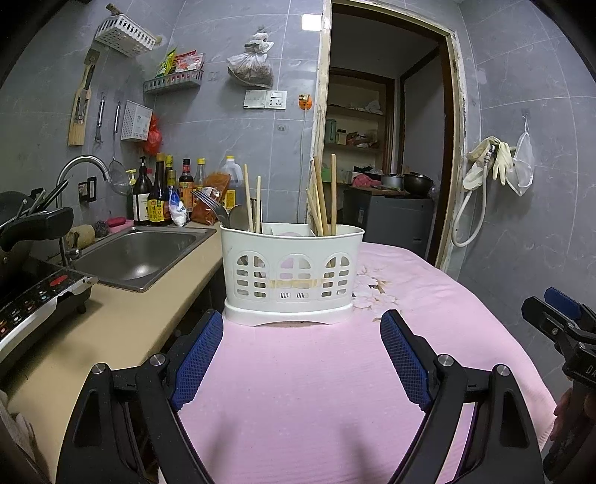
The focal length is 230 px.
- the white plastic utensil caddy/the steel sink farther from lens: The steel sink
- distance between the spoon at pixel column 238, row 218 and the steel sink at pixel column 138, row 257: 61 cm
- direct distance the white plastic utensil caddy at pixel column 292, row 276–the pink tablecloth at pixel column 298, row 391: 13 cm
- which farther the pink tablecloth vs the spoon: The spoon
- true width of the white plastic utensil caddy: 17 cm
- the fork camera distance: 28 cm
